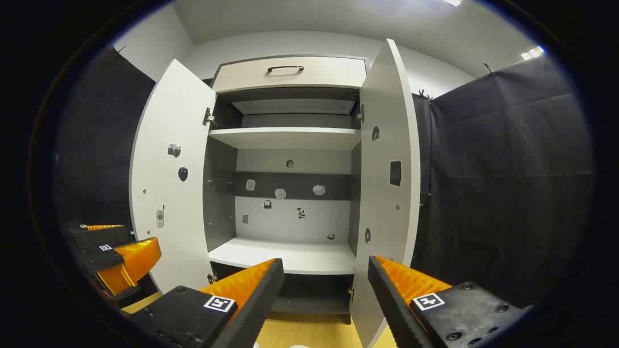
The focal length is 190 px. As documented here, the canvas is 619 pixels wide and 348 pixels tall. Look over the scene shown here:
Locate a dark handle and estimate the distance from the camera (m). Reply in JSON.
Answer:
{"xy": [285, 67], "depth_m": 0.496}

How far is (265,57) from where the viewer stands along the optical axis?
50.7 cm

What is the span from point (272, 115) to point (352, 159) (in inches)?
16.62

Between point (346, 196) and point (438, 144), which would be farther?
point (438, 144)

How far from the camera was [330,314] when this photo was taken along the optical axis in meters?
0.424

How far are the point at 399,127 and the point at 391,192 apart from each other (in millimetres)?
119

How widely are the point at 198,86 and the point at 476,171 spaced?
1241 mm

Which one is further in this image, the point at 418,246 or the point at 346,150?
the point at 418,246

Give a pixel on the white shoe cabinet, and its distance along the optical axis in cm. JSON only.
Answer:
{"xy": [287, 256], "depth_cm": 55.7}

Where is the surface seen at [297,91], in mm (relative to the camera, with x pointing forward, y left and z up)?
(533, 44, 303)

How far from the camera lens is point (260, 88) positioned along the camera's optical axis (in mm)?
504

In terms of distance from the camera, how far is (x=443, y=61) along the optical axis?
122.5cm

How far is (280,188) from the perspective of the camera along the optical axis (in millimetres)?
761

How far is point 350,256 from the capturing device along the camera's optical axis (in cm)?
56.5

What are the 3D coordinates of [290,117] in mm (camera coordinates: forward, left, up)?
(774, 89, 286)

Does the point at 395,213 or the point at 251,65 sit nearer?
the point at 395,213

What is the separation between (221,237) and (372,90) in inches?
28.65

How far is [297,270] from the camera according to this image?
1.485 feet

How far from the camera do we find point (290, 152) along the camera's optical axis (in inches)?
30.55
